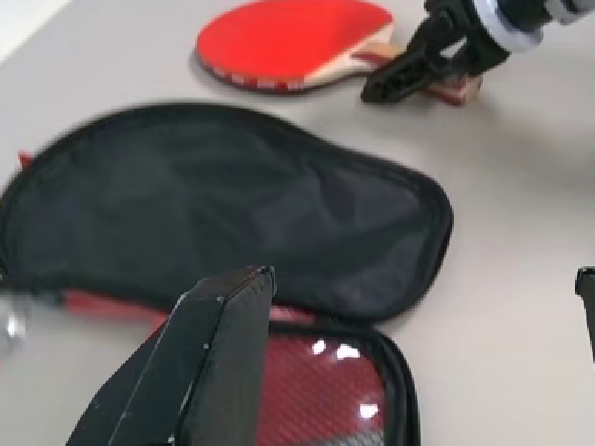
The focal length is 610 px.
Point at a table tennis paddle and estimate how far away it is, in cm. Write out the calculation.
Location: (288, 43)
Endpoints: (202, 65), (390, 18)
Apparent size = √((390 − 202)² + (65 − 18)²) = 194 px
Actual size ≈ 15.5 cm
Distance = focal length × actual size / apparent size = 610 × 15.5 / 194 = 48.7 cm
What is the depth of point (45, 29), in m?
0.580
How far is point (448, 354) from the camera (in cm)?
27.5
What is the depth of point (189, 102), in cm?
42.4
